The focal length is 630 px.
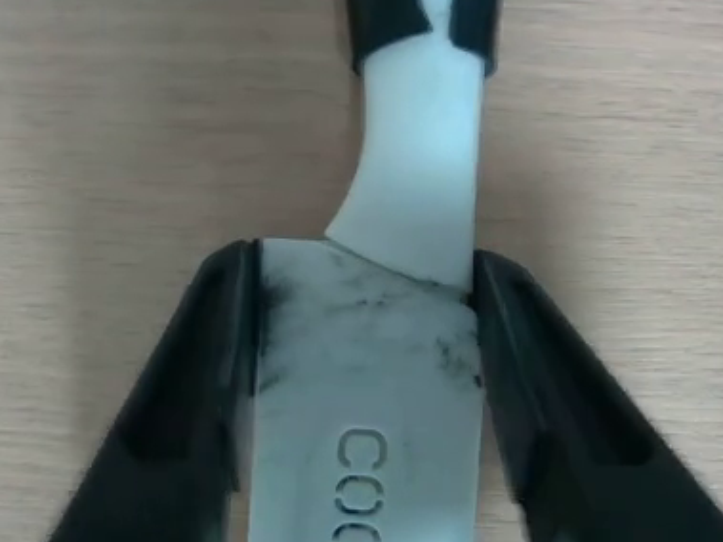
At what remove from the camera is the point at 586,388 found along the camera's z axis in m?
0.092

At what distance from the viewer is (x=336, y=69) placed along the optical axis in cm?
14.1

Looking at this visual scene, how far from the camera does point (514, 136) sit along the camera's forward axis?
14.4cm

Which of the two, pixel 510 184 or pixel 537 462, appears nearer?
pixel 537 462

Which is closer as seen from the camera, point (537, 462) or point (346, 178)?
point (537, 462)

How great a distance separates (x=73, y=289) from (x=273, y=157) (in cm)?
5.3

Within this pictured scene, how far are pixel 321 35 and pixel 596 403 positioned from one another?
9.8 cm

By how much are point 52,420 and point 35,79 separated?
7.6 centimetres

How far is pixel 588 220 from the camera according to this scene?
145 millimetres

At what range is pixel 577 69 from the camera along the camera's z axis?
0.148m

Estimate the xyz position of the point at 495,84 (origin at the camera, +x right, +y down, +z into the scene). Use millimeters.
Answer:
(30, -42, 144)

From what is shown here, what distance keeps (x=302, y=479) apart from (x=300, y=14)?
0.329ft

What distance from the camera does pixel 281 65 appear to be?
0.140 meters

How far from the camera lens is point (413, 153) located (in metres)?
0.120

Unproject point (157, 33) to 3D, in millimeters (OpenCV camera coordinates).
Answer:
(-46, -53, 138)

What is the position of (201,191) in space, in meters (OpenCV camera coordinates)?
(-0.036, -0.018, 0.136)

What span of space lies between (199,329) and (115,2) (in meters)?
0.085

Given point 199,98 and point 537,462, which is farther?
point 199,98

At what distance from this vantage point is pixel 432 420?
0.381 ft

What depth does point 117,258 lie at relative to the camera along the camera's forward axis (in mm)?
133
